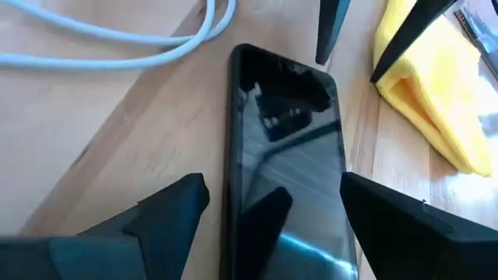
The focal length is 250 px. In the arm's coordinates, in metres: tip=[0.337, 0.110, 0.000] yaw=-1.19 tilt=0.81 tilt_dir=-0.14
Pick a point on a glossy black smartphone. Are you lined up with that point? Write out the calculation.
Glossy black smartphone: pixel (288, 164)
Where the gripper would land if lowered straight down: (268, 188)
Error right in the image ≈ 0.012 m
Error up in the image ≈ 0.011 m
Image right, in the arm's axes = (cos(yaw), sin(yaw)) = (cos(-1.19), sin(-1.19)) = (0.372, -0.928)
Image up, in the arm's axes = (-sin(yaw), cos(yaw)) = (0.928, 0.372)
Move = error right * image right + error up * image up = 0.012 * (0.372, -0.928) + 0.011 * (0.928, 0.372) = (0.015, -0.007) m
Goal = tip + move = (0.337, 0.110) + (0.015, -0.007) = (0.352, 0.103) m
Distance to move = sqrt(0.015^2 + (-0.007)^2) = 0.017 m
Lined up (within 0.02 m)? 0.017 < 0.02, so yes
